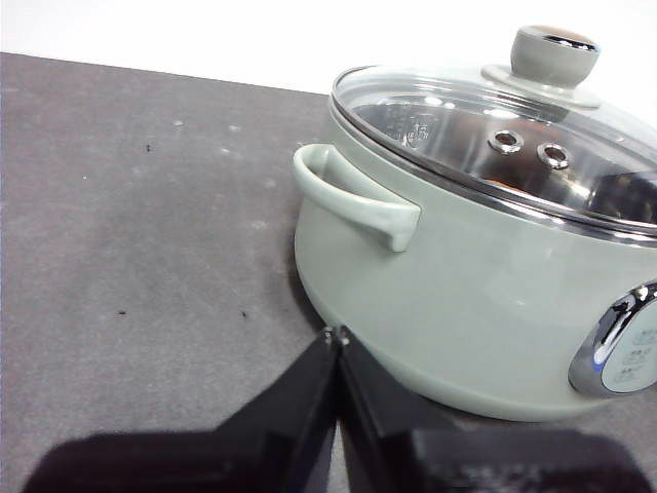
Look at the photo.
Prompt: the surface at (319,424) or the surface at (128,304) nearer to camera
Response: the surface at (319,424)

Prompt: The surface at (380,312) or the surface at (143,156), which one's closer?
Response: the surface at (380,312)

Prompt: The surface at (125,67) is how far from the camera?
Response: 0.686 metres

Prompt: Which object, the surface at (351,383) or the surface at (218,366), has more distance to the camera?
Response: the surface at (218,366)

